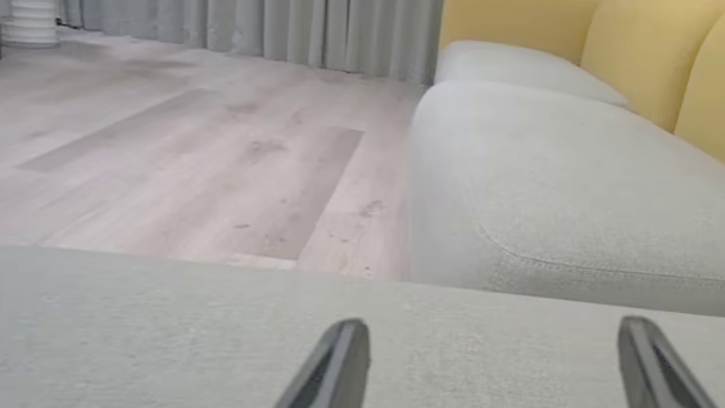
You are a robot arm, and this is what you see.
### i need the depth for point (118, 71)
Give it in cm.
about 292 centimeters

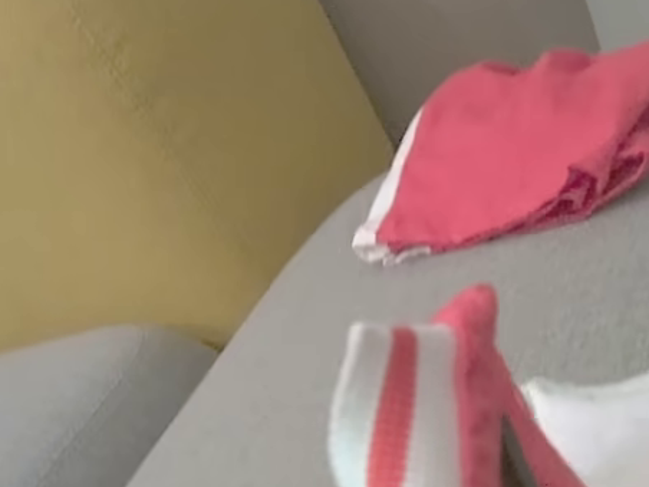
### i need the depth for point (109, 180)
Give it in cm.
about 62 centimeters

